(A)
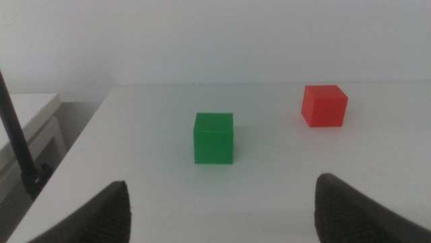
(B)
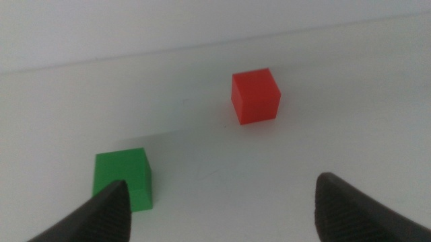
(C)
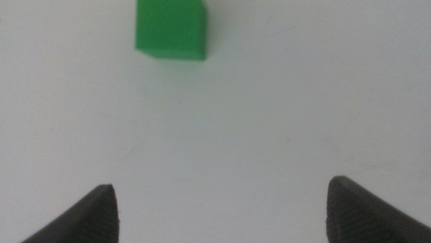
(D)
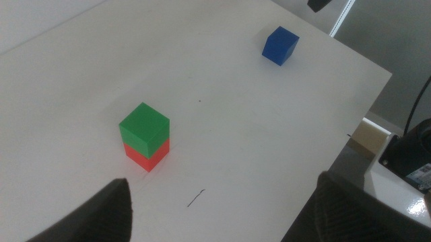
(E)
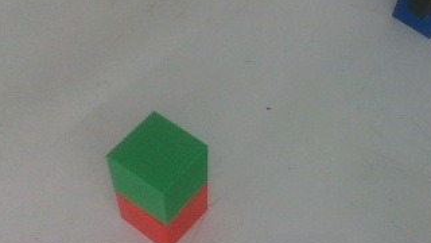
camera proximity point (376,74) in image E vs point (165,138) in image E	Point (165,138) in image E
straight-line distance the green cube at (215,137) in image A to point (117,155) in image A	0.146 m
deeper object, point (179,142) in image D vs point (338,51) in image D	Point (338,51) in image D
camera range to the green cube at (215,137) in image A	0.386 m
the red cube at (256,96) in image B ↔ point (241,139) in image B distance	0.063 m
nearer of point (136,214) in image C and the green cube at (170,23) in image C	The green cube at (170,23) in image C
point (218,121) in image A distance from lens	0.403 m
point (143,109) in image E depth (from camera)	0.601 m
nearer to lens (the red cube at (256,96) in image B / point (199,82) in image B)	The red cube at (256,96) in image B
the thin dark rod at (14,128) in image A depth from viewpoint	0.376 m
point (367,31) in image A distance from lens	0.592 m
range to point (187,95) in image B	0.465 m
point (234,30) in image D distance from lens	0.713 m
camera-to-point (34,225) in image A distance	0.323 m
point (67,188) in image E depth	0.554 m
